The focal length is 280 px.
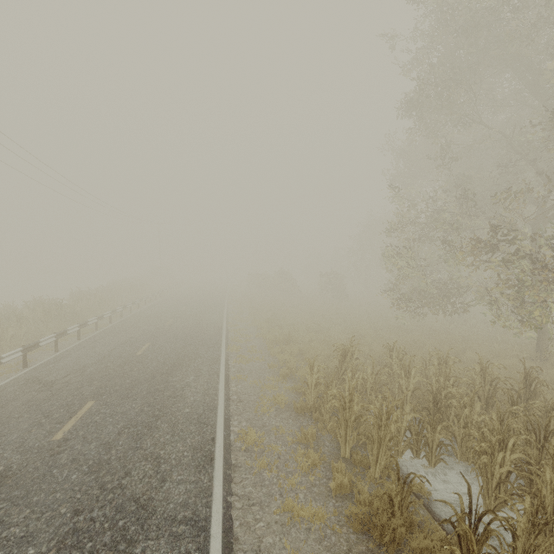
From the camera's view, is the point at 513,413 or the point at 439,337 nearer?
the point at 513,413

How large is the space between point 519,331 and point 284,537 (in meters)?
11.2

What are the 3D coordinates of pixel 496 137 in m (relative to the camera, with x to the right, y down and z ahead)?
(13.37, -8.52, 16.88)

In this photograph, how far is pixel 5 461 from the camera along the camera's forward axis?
554 cm

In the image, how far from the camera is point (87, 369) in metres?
10.3

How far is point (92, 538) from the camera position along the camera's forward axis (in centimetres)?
406

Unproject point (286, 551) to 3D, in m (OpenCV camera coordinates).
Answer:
(0.15, 4.13, 4.16)

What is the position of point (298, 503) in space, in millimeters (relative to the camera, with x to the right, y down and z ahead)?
(383, 4092, 5008)

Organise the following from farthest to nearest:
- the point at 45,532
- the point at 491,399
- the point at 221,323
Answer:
1. the point at 221,323
2. the point at 491,399
3. the point at 45,532

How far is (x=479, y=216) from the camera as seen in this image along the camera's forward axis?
1334 cm

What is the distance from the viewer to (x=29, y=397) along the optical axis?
8188mm

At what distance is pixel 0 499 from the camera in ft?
15.3

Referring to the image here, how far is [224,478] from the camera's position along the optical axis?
17.7ft

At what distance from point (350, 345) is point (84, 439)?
7.56 meters

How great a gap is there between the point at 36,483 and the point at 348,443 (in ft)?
19.9

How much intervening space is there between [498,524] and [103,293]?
1160 inches

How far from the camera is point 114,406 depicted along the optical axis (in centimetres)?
771

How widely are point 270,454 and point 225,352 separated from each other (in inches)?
277

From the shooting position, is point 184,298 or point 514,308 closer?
point 514,308

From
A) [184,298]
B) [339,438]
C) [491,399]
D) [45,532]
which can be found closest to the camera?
[45,532]

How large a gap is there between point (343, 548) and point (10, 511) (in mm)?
5304

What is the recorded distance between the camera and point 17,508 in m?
4.50

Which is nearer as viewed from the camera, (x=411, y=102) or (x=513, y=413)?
(x=513, y=413)
